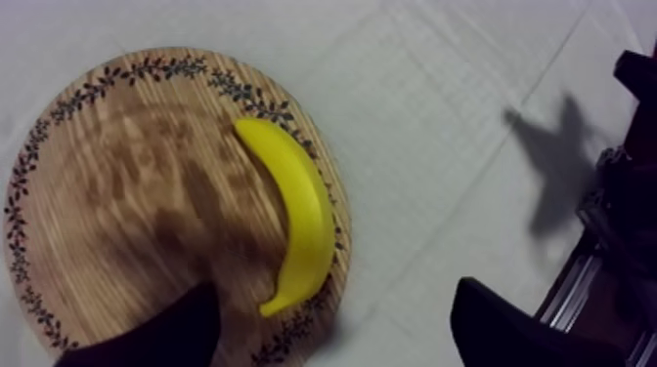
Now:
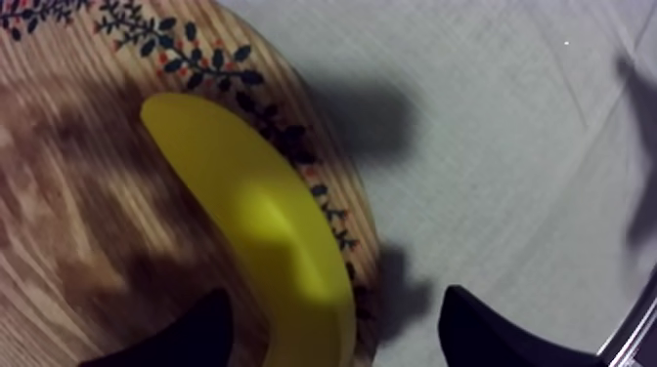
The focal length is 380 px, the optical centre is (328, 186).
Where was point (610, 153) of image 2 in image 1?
[504, 170]
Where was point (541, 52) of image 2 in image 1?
[445, 109]
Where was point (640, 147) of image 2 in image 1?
[532, 168]
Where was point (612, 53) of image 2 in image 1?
[500, 108]
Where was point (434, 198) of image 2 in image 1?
[379, 187]
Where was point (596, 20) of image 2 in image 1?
[488, 89]
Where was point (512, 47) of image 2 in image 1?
[426, 107]
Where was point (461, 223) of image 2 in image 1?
[397, 204]
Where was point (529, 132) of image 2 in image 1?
[438, 154]
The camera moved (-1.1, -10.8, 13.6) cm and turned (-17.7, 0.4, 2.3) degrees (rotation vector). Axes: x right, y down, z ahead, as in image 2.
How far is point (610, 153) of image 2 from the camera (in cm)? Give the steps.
Match in image 1: (504, 170)
Lens distortion: too large to triangulate
Depth by eye ≈ 19.3 cm
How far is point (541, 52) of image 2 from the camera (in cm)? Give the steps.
Match in image 1: (445, 109)
Lens distortion: too large to triangulate
Depth by eye ≈ 17.4 cm
